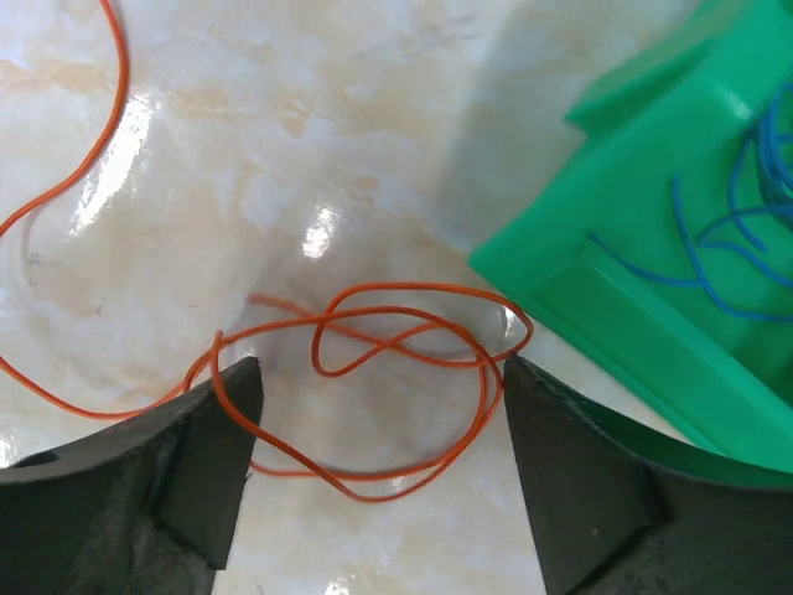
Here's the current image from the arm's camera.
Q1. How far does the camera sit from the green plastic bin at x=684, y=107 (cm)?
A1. approximately 7.2 cm

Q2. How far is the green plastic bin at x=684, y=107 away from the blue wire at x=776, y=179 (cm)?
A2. approximately 8.8 cm

